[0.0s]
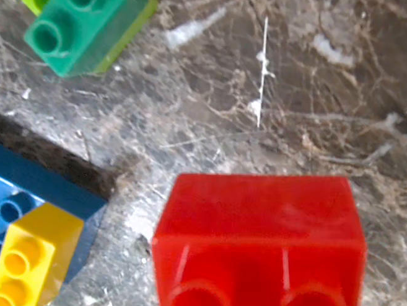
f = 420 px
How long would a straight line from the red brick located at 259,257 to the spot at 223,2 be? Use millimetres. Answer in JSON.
{"value_mm": 105}

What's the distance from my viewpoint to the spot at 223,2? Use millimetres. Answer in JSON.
{"value_mm": 146}

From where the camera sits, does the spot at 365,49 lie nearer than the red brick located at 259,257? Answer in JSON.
{"value": false}

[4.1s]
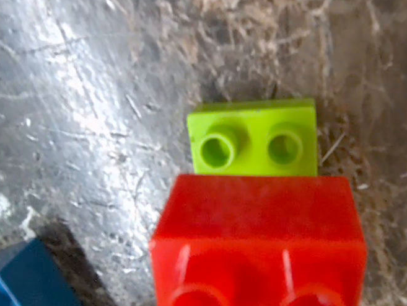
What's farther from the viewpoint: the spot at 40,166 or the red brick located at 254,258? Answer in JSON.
{"value": "spot at 40,166"}

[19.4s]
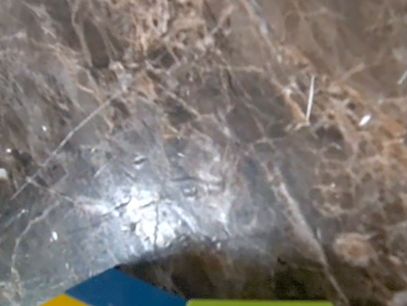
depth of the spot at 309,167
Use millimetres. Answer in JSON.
{"value_mm": 98}

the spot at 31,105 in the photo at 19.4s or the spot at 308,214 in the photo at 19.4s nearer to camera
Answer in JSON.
{"value": "spot at 308,214 in the photo at 19.4s"}

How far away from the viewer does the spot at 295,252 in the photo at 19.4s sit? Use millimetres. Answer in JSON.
{"value_mm": 100}

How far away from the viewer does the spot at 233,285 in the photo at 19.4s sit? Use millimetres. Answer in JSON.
{"value_mm": 108}

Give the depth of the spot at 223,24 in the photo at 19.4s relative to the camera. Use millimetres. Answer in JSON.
{"value_mm": 105}

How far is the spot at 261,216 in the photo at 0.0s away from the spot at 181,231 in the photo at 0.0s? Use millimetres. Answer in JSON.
{"value_mm": 13}

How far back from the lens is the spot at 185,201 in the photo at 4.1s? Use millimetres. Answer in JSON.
{"value_mm": 70}

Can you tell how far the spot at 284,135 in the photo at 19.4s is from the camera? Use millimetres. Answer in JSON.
{"value_mm": 100}

